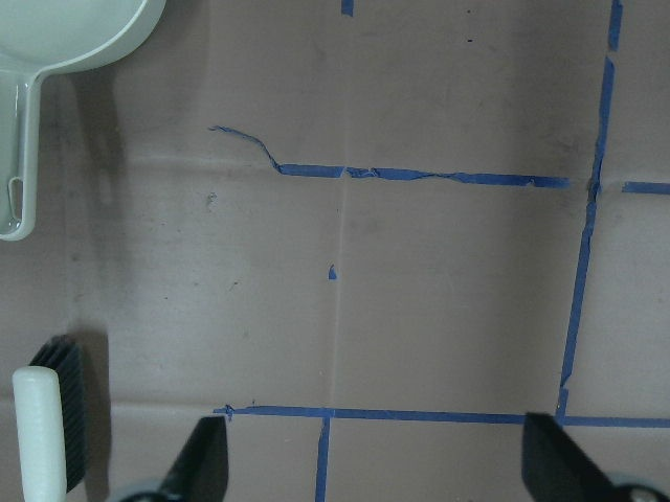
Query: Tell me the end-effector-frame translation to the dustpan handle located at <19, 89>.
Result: 9.9 inches to the left, 6.1 inches up, 8.7 inches forward
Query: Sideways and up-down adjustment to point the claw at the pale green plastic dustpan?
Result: 10.3 inches to the left, 8.4 inches up
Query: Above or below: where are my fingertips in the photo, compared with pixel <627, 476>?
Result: above
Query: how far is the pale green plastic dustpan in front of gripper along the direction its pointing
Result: 11.1 inches
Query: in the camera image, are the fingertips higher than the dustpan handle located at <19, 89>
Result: no
